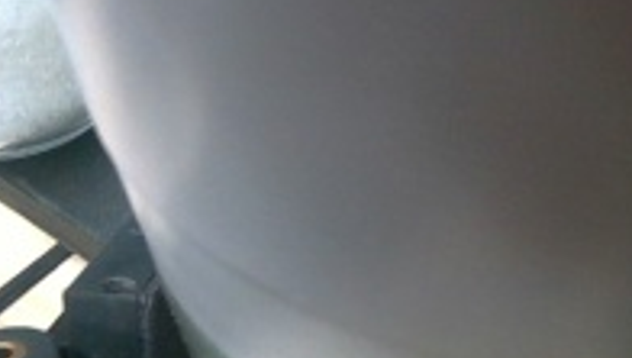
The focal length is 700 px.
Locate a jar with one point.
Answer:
(504, 104)

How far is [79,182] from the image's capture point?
0.211 meters

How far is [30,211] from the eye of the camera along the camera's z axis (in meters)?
0.213

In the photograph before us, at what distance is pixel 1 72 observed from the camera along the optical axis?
0.627ft

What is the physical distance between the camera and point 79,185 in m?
0.211
